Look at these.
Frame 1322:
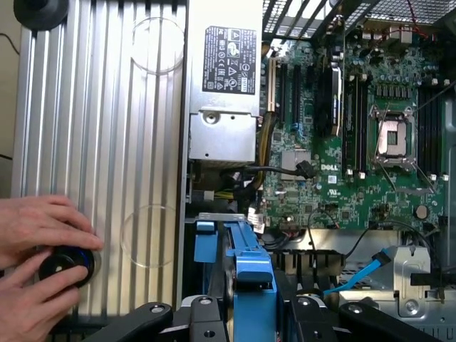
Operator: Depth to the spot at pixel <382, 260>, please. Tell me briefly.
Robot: 32.0 cm or so.
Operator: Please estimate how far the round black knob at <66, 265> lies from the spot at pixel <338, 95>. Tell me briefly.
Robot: approx 41.3 cm
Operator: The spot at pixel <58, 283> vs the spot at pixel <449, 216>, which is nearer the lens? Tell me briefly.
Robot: The spot at pixel <58, 283> is the nearer one.
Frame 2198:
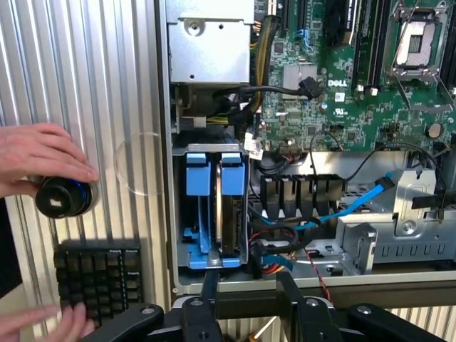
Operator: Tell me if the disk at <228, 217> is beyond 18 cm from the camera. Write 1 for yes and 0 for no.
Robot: 1
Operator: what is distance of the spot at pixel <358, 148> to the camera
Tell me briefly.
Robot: That's 40.0 cm.
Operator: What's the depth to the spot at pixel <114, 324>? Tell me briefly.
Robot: Its depth is about 8.7 cm.
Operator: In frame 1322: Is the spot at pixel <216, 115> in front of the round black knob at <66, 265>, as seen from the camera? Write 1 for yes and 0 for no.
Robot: 1
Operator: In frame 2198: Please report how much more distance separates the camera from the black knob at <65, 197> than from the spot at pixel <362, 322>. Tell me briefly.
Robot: The gap is 26.7 cm.
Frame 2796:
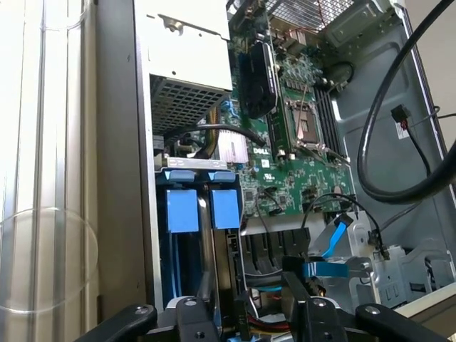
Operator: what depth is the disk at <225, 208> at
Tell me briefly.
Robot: Around 19.0 cm.
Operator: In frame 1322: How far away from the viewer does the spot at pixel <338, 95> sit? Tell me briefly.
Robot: Somewhere near 35.5 cm.
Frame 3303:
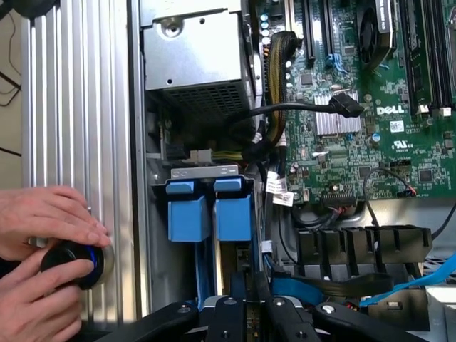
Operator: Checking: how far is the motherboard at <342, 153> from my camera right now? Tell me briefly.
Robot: Estimated at 29.7 cm.
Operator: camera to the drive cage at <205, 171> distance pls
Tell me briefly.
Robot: Maybe 17.9 cm.
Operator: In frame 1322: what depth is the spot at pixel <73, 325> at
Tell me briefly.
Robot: 38.7 cm, roughly.
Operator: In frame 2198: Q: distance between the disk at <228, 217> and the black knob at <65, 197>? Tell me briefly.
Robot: Around 22.8 cm, point to point.
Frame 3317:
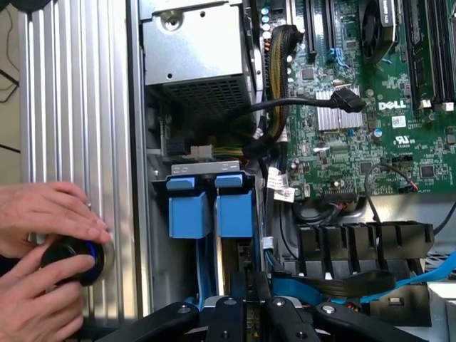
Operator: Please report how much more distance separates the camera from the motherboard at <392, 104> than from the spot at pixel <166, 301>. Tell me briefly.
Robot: About 9.3 cm.
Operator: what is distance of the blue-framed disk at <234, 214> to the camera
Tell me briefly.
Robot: About 17.3 cm from the camera.
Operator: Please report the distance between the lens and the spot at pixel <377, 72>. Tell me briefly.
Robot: About 29.3 cm from the camera.
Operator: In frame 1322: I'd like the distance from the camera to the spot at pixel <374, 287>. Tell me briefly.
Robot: It's 35.5 cm away.
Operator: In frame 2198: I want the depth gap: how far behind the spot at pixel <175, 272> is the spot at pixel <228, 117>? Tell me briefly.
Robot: Around 5.0 cm deeper.
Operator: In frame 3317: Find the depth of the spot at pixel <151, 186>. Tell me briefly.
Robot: I'd estimate 17.9 cm.
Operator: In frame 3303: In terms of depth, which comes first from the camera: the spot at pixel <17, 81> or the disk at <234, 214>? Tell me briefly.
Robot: The disk at <234, 214> is closer.
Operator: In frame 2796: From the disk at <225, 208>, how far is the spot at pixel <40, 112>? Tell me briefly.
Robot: About 23.6 cm.
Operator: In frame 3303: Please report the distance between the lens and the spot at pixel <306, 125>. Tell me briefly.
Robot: Close to 30.4 cm.
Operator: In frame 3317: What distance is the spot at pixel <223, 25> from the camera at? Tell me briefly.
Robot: 17.1 cm from the camera.
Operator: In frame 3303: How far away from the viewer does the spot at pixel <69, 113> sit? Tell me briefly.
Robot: Looks like 38.2 cm.
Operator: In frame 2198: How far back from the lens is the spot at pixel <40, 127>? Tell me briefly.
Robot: 35.3 cm from the camera.
